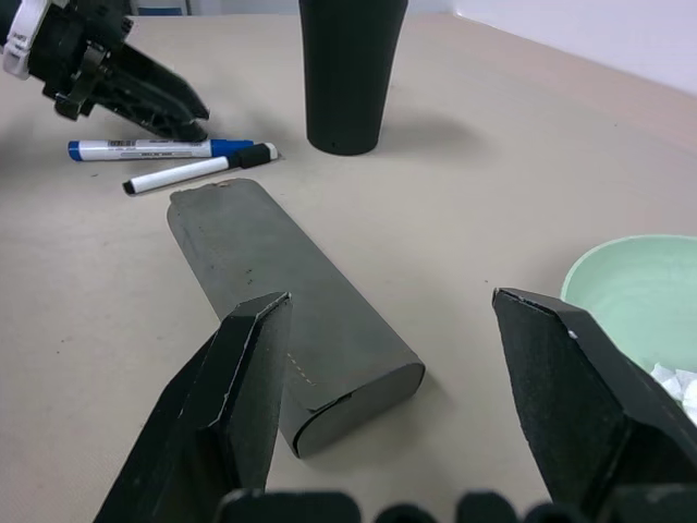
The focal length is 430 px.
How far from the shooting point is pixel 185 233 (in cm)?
21.5

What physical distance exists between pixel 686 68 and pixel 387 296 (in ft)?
1.937

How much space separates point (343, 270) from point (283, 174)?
0.350 ft

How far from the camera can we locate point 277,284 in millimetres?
188

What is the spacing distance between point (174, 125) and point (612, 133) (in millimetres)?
399

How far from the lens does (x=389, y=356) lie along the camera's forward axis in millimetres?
159

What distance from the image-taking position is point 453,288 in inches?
8.85

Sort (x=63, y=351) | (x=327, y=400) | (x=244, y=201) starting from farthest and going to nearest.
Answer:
(x=244, y=201) → (x=63, y=351) → (x=327, y=400)

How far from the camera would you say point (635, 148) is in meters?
0.390

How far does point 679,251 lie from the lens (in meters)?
0.202

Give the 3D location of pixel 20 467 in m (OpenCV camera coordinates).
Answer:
(-0.108, 0.069, 0.143)

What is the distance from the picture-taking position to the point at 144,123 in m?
0.287

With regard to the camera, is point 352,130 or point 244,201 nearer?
point 244,201

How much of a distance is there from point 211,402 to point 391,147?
31.2 cm

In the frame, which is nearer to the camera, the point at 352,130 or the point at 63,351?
the point at 63,351

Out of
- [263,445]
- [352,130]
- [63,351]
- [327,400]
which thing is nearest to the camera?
[263,445]

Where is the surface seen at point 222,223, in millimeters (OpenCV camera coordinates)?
(-61, -20, 219)

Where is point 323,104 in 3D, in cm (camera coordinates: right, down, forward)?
(-1.3, -11.2, 30.4)

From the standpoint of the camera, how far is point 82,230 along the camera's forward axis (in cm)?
24.1

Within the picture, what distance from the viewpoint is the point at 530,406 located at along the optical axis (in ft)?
0.273

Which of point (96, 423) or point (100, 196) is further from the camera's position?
point (100, 196)

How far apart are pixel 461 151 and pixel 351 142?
0.097 meters
